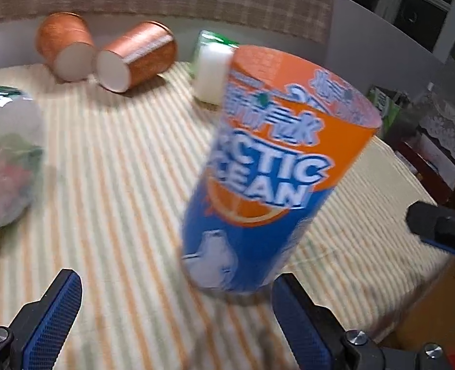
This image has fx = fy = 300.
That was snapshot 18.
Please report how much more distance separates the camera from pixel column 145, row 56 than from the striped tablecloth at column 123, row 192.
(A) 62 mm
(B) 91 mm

B

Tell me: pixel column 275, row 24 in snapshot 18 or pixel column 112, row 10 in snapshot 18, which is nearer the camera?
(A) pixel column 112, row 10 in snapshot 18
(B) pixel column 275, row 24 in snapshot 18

A

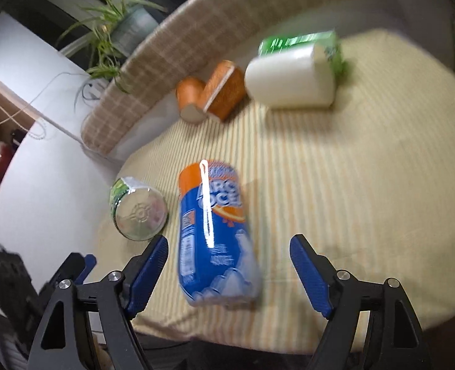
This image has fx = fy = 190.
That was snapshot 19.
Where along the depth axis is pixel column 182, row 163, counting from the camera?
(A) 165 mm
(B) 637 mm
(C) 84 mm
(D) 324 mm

D

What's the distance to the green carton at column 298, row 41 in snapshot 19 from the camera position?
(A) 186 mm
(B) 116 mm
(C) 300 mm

A

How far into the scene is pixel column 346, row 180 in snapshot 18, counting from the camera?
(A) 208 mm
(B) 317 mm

B

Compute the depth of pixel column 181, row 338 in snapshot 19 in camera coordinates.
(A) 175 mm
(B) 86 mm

A

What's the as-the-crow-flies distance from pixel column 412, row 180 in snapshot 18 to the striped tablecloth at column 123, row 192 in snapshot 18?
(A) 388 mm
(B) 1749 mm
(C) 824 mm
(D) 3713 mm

A

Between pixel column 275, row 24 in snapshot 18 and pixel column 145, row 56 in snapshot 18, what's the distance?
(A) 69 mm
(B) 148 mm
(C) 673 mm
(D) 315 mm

D

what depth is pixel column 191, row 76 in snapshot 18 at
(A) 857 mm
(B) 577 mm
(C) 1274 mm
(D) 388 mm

D

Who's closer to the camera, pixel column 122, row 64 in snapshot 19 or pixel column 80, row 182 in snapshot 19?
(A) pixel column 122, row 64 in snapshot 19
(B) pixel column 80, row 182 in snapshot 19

A

